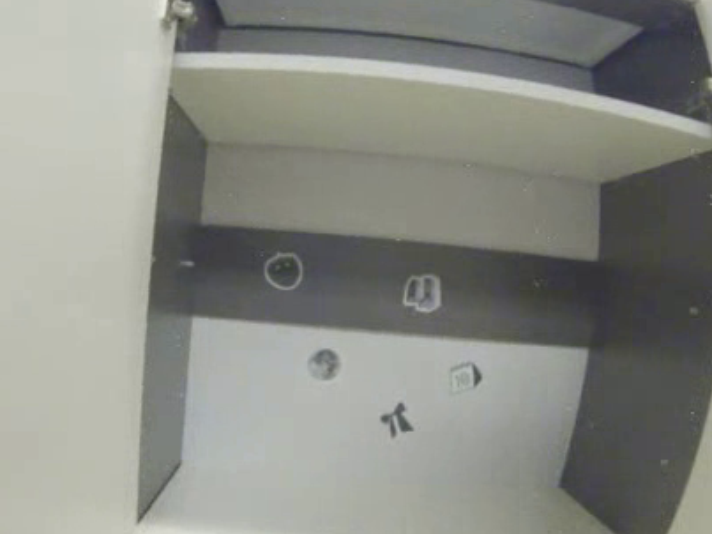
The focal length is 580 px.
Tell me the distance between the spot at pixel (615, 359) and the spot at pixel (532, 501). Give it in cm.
approximately 21.8 cm

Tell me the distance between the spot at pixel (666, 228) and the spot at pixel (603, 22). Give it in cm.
approximately 26.3 cm

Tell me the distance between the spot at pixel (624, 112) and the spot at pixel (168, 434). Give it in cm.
approximately 57.6 cm

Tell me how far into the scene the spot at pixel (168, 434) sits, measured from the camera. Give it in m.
approximately 0.555 m

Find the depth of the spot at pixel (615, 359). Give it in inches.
approximately 24.4 in

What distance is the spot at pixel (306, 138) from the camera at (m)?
approximately 0.620 m

